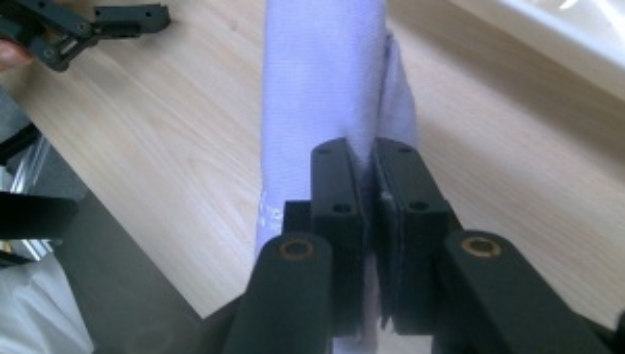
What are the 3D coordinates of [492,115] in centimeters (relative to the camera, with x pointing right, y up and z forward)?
(7.5, 2.6, 18.6)

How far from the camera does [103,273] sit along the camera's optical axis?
37.3 centimetres

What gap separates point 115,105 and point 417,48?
20.4 cm

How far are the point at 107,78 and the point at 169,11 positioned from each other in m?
0.068

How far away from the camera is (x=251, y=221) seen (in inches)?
9.80

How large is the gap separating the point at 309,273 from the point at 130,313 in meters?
0.339

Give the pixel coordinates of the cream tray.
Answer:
(546, 30)

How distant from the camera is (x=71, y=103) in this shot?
1.054 ft

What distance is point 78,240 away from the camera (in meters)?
0.388

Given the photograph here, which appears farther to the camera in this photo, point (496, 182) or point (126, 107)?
point (126, 107)

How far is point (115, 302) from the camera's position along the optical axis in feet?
1.205

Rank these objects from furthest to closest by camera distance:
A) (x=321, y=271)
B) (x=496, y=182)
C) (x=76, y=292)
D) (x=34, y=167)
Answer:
(x=34, y=167), (x=76, y=292), (x=496, y=182), (x=321, y=271)

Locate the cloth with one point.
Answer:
[321,73]

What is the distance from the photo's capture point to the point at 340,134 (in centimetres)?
9.8

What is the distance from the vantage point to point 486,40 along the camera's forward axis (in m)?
0.185

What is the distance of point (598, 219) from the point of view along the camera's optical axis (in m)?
0.170

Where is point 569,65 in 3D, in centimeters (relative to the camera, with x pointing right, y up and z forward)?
(9.6, 4.2, 16.4)

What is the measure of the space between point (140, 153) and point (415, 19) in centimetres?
18.8

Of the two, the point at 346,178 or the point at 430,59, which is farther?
the point at 430,59
